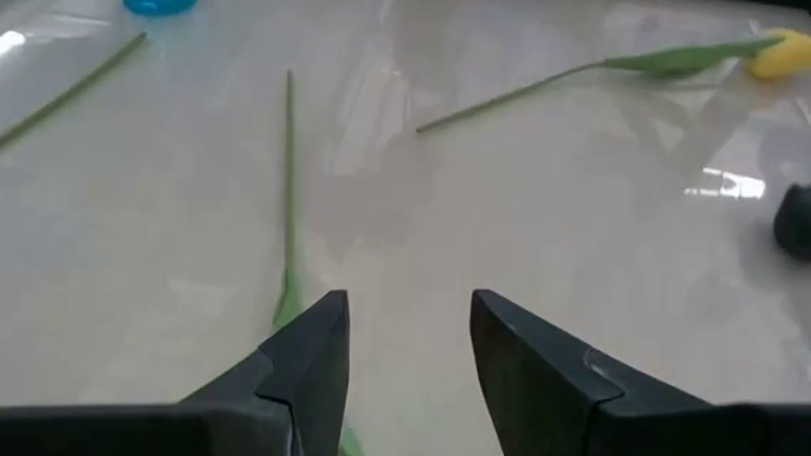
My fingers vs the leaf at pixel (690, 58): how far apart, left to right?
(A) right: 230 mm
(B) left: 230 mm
A
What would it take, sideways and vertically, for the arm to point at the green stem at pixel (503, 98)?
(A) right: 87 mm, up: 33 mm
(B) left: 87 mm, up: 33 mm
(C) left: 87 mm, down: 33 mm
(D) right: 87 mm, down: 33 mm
A
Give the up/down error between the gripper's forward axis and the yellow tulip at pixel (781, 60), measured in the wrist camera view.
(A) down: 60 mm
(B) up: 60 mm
B
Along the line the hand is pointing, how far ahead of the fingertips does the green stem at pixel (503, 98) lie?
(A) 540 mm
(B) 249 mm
B
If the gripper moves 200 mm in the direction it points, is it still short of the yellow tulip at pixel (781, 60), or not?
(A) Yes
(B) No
A
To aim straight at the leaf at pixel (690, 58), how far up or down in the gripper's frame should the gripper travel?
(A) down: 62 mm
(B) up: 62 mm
B
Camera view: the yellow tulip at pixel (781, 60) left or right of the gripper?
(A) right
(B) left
A
